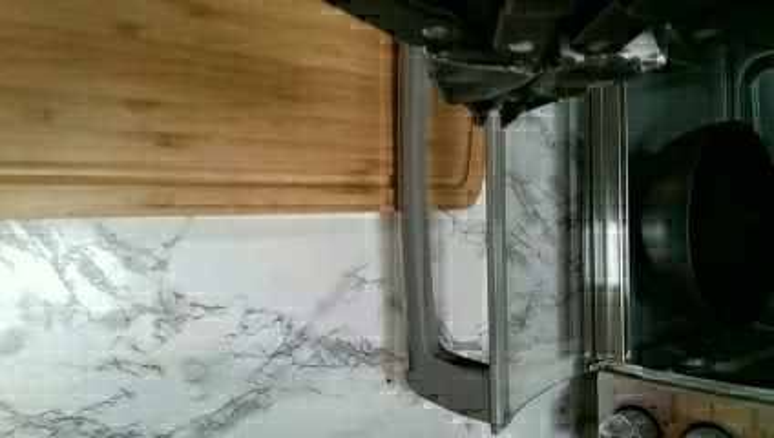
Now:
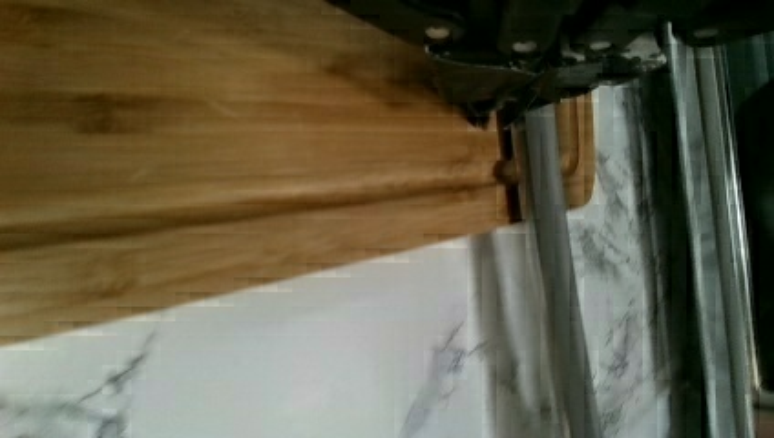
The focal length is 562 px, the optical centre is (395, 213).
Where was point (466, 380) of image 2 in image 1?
[365, 296]
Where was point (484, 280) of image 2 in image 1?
[388, 243]
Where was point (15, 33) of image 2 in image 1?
[139, 109]
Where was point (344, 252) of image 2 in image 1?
[273, 208]
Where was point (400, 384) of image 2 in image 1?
[315, 286]
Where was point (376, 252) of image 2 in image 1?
[293, 211]
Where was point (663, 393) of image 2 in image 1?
[565, 360]
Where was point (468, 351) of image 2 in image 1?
[368, 280]
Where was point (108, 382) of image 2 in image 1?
[163, 245]
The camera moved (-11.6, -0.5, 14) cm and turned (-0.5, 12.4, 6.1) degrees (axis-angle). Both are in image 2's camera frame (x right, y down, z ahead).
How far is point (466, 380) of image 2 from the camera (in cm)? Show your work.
Same point in image 1: (365, 296)
Lens distortion: small
Corrected for the turn = (365, 296) rotated by (0.5, -12.4, -6.1) degrees = (249, 303)
Parallax in x = 249 - 466 = -217 px
Pixels from centre = 249 - 395 = -146 px
Depth = (focal length * move right - pixels from centre * move ahead) / parallax = (562 * (-11.6) - (-146) * 14) / (-217) = (-6519.2 - (-2044)) / (-217) = -4475.2 / (-217) = 20.6 cm
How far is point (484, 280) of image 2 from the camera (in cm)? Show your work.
Same point in image 1: (388, 243)
Lens distortion: small
Corrected for the turn = (388, 243) rotated by (0.5, -12.4, -6.1) degrees = (267, 246)
Parallax in x = 267 - 484 = -217 px
Pixels from centre = 267 - 395 = -128 px
Depth = (focal length * move right - pixels from centre * move ahead) / parallax = (562 * (-11.6) - (-128) * 14) / (-217) = (-6519.2 - (-1792)) / (-217) = -4727.2 / (-217) = 21.8 cm
